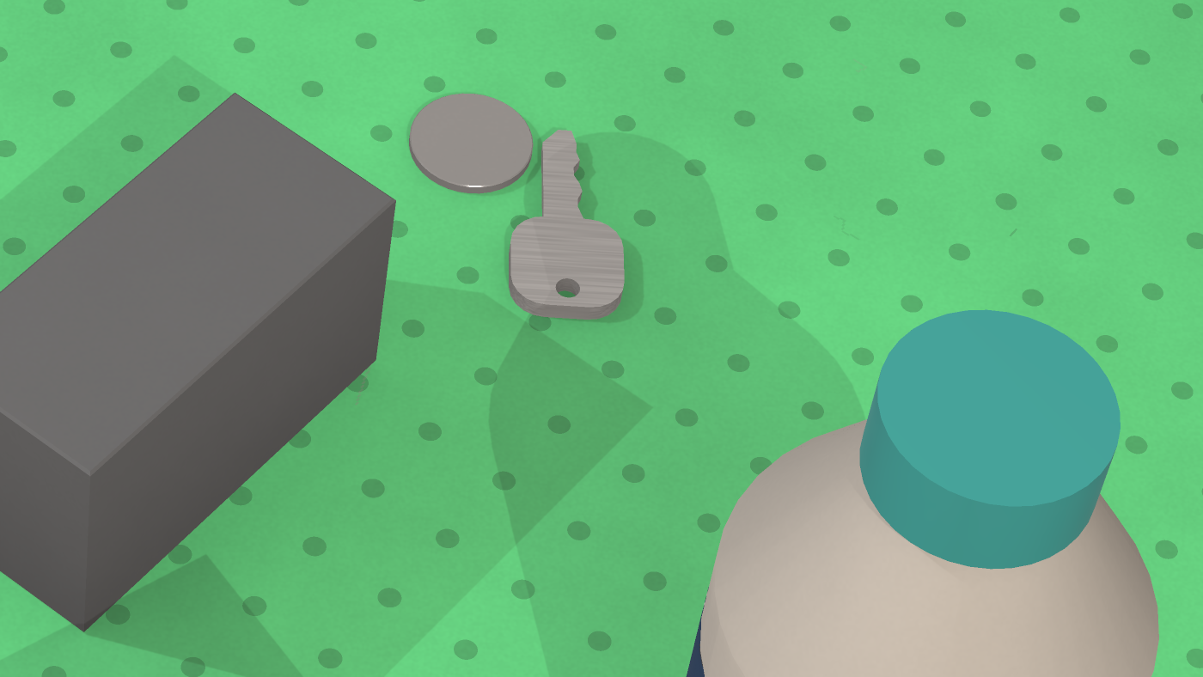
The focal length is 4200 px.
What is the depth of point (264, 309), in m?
0.626
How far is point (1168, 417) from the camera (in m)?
0.687
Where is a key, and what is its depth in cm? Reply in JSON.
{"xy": [564, 247], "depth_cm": 68.9}
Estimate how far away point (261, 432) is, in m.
0.650
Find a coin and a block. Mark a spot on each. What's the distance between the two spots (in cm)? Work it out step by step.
Coin: at (471, 143), depth ≈ 70.2 cm
Block: at (179, 350), depth ≈ 61.9 cm
Gap across the image ≈ 5.3 cm
Depth gap = 70.2 − 61.9 = 8.3 cm
Distance = √(gap across the image² + depth gap²) = √(5.3² + 8.3²) = 9.8 cm
